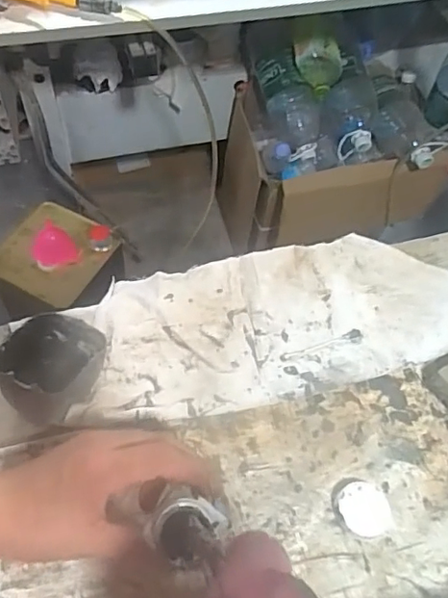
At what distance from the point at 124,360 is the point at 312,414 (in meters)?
0.157

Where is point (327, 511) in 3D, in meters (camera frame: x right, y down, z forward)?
(0.071, 0.148, 0.394)

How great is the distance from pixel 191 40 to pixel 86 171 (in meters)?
0.747

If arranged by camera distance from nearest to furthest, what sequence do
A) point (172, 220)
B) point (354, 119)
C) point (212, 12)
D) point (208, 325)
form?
point (208, 325)
point (212, 12)
point (354, 119)
point (172, 220)

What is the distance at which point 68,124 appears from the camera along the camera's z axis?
4.217ft

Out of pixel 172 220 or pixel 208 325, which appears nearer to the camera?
pixel 208 325

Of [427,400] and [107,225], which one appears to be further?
[107,225]

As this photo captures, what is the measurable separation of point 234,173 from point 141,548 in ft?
4.069

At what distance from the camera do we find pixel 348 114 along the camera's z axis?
1175mm

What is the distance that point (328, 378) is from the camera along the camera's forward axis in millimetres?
446

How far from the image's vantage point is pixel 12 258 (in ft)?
4.029

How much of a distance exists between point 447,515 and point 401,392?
9.2 cm

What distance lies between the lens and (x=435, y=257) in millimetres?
533

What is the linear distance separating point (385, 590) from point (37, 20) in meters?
0.803

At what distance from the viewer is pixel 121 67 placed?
1.162 metres

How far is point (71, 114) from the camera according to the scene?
1.256 meters

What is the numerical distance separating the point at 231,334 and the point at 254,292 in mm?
47

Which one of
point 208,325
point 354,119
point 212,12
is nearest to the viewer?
point 208,325

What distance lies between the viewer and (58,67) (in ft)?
4.218

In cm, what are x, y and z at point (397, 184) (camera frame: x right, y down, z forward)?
(38.6, -25.8, 123.0)

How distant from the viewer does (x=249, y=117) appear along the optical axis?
4.347 feet

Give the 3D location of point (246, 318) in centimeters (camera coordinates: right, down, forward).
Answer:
(1.9, 1.6, 47.2)

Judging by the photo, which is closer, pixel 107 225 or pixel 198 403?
pixel 198 403
